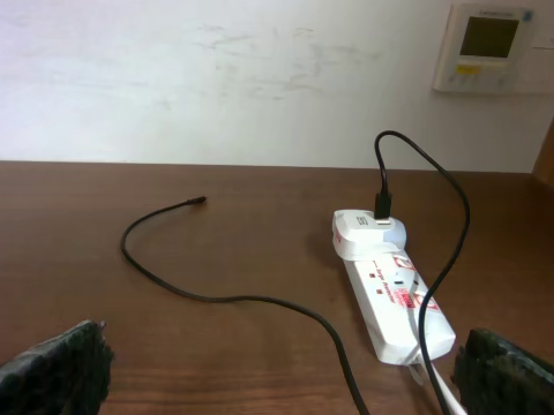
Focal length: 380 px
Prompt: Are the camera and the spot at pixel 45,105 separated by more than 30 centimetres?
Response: yes

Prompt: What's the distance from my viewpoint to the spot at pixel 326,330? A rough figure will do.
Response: 32 centimetres

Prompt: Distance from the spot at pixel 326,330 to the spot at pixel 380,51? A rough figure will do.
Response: 42 centimetres

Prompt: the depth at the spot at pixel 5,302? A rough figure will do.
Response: 33 centimetres

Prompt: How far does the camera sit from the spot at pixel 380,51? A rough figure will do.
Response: 55 centimetres

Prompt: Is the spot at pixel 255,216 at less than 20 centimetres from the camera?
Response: no

